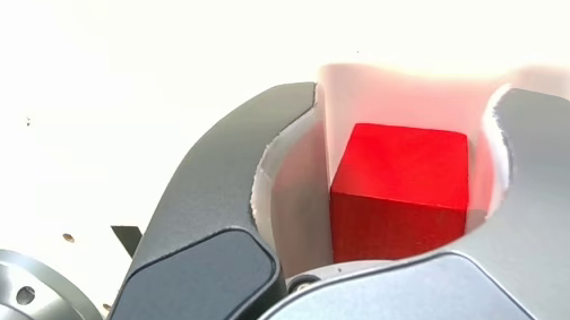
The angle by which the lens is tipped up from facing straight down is 42°.
